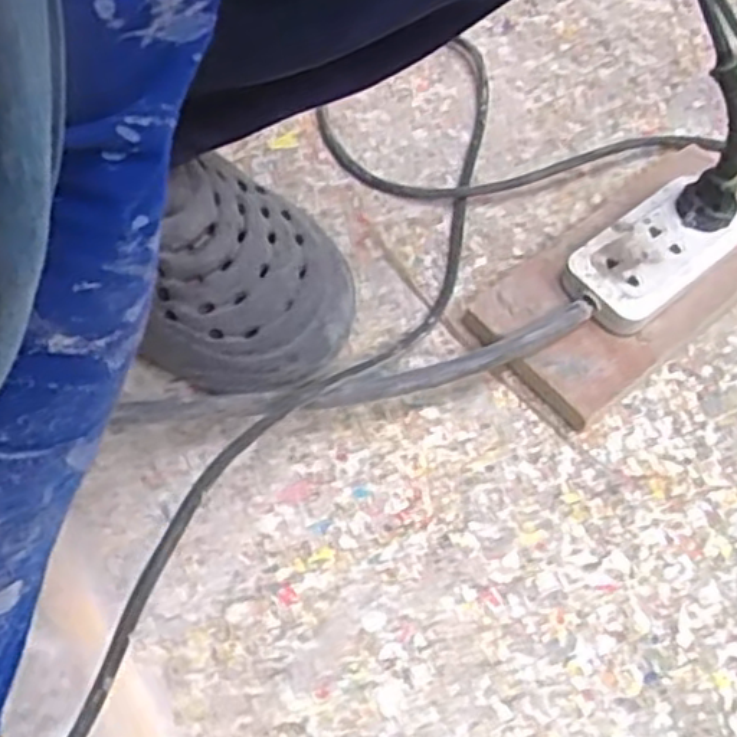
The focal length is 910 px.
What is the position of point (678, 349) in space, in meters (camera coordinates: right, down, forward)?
(0.190, -0.012, 0.551)

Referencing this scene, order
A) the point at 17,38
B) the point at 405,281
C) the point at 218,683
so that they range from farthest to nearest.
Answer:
the point at 405,281
the point at 218,683
the point at 17,38

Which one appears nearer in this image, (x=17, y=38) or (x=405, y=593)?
(x=17, y=38)

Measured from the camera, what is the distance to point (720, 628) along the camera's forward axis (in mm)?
477

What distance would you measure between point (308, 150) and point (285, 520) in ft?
0.887

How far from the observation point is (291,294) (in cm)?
50.3

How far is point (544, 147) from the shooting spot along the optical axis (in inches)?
25.01

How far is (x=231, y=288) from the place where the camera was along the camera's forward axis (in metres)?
0.504

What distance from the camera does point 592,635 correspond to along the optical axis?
1.554 ft

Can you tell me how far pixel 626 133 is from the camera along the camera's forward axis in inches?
25.76

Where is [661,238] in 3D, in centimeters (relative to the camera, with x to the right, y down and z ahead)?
(17.9, -8.0, 55.1)

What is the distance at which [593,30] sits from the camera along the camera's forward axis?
0.709 metres

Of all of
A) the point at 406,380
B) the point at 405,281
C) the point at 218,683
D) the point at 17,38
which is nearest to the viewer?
the point at 17,38

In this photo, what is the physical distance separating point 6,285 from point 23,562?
0.112m

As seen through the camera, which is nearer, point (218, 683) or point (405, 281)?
point (218, 683)

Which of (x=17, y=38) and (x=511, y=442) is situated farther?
(x=511, y=442)

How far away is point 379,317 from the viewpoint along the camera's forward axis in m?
0.570

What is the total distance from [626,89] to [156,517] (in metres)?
0.461

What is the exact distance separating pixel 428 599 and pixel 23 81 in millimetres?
355

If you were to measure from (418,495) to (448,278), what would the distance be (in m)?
0.150

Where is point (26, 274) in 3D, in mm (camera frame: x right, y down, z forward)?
(-88, -24, 238)

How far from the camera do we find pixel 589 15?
71.5 centimetres

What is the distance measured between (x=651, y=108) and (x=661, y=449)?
0.278 m
